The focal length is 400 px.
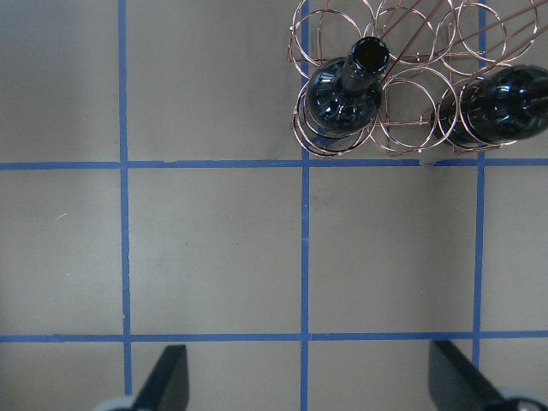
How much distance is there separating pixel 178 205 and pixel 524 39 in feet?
1.707

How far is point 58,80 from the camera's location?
1.725ft

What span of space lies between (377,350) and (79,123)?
51.1 cm

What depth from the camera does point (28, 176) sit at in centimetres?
53.2

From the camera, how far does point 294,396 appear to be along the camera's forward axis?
0.552 meters

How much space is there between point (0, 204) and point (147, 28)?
0.310m

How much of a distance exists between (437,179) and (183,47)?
384 mm

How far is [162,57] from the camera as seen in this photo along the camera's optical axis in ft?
1.725

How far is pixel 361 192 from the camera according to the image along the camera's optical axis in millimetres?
537

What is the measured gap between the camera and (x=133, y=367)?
54.8cm

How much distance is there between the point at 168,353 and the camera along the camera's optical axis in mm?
136

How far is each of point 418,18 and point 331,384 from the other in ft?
1.686

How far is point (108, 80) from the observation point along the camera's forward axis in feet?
1.727

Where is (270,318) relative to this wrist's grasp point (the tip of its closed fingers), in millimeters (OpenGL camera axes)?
(-23, -100, -386)

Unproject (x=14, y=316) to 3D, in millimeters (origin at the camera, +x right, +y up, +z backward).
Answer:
(-366, -157, -543)

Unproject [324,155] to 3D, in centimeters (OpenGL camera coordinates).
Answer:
(5.7, 5.9, -49.0)

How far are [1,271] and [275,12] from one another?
1.678 feet

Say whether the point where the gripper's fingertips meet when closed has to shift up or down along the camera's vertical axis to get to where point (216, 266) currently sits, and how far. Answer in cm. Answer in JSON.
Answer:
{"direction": "down", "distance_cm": 2.7}

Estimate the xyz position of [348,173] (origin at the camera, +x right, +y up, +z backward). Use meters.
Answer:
(0.093, 0.040, -0.536)

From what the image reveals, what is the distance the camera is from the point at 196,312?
0.545 meters

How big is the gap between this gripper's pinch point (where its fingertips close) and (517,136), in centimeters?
33.5

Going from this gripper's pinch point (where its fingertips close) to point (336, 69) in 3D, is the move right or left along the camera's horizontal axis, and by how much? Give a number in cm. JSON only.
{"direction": "right", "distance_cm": 4.0}
